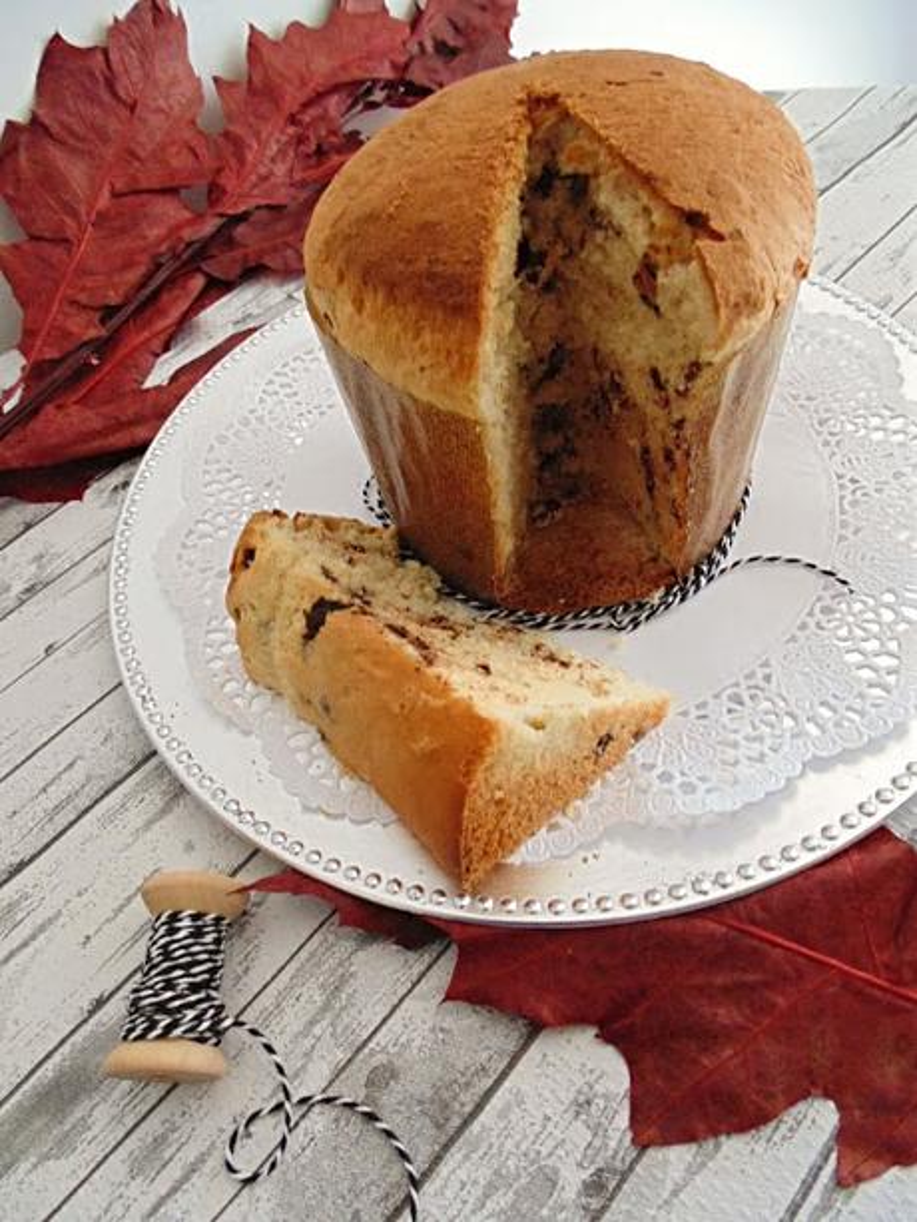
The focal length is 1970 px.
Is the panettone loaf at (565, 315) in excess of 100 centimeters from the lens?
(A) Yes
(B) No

B

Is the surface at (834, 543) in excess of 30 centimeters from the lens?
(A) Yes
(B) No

A

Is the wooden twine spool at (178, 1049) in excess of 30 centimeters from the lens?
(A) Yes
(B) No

A

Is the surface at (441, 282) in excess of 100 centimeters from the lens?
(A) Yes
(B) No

B

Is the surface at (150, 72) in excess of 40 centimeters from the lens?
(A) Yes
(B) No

A

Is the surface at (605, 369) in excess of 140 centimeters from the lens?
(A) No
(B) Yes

A

